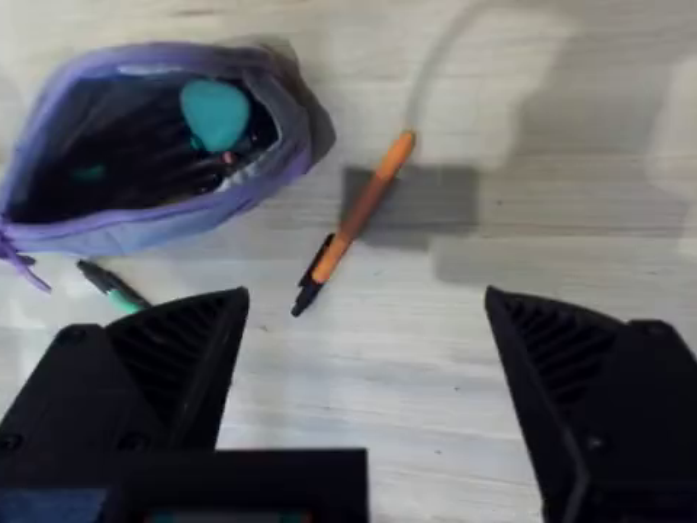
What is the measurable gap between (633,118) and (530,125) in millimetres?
51

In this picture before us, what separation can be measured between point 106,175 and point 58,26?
0.352ft

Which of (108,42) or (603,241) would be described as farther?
(108,42)

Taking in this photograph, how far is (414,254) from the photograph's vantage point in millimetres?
333

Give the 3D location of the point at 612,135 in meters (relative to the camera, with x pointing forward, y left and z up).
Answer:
(0.280, -0.141, 0.067)

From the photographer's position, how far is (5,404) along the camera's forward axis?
488mm

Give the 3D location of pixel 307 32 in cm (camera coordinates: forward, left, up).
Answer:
(30.5, 2.4, 13.2)

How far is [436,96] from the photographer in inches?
11.71

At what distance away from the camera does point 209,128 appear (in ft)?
0.986

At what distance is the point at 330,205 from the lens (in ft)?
1.105

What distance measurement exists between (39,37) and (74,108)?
129 millimetres

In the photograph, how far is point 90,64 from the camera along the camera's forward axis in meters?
0.239

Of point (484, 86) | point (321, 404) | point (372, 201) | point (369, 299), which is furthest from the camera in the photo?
point (321, 404)

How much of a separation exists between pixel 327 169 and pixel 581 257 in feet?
0.524

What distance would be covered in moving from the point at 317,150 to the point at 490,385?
18.9cm

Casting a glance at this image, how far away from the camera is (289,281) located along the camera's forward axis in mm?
364

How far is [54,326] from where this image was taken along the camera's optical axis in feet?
1.435

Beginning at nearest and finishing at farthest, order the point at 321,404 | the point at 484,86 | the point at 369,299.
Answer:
the point at 484,86 → the point at 369,299 → the point at 321,404

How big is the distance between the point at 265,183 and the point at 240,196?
0.015m

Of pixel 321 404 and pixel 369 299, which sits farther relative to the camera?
pixel 321 404

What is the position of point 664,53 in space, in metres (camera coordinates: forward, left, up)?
(0.261, -0.158, 0.104)

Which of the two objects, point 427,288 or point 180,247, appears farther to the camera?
point 180,247

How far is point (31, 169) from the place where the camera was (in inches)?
10.85
